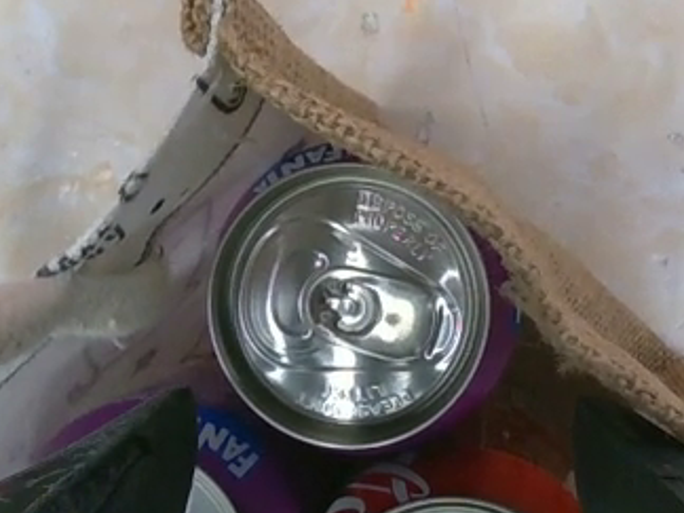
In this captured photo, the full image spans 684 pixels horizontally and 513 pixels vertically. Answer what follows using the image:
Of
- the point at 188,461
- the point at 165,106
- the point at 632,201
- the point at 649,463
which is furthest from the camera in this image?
the point at 165,106

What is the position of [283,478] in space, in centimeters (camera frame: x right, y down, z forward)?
(-1.2, 4.7, 17.4)

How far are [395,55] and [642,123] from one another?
0.081m

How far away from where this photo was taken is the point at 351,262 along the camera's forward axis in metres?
0.158

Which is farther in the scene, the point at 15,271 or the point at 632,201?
the point at 15,271

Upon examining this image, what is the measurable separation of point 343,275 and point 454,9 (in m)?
0.140

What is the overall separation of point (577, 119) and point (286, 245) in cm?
13.6

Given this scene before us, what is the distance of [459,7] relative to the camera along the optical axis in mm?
265

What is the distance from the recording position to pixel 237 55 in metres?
0.113

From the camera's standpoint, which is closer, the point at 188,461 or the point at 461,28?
the point at 188,461

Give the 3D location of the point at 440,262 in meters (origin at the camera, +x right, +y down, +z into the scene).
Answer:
(0.019, 0.001, 0.154)

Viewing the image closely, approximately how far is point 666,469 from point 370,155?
0.195 ft

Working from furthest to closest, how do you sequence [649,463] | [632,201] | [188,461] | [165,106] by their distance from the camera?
[165,106] → [632,201] → [188,461] → [649,463]

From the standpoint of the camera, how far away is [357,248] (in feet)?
0.518

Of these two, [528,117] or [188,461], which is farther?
[528,117]

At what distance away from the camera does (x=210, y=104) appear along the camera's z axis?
12.1cm

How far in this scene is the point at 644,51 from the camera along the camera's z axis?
25.5cm

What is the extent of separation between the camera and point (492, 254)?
0.155m

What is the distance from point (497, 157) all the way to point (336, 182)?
0.388ft

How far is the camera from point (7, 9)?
29.2 centimetres

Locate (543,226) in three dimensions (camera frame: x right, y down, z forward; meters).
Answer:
(0.064, -0.009, 0.261)

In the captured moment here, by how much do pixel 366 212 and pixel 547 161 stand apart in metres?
0.123

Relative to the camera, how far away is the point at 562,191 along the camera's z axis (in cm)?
26.0
